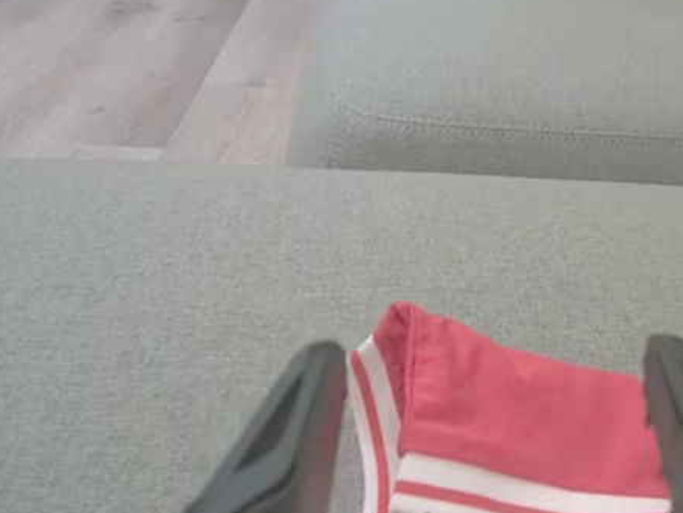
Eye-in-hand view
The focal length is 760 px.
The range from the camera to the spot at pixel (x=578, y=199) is 0.422 m.
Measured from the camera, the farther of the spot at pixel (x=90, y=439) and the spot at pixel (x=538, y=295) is the spot at pixel (x=538, y=295).
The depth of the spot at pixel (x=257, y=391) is 0.274 m.
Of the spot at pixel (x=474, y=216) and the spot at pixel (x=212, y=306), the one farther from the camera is the spot at pixel (x=474, y=216).
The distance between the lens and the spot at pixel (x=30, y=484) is 0.246 m.
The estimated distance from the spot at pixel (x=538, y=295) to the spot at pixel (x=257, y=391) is 0.126 m.
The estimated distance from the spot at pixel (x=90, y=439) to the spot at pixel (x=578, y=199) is 0.284 m.
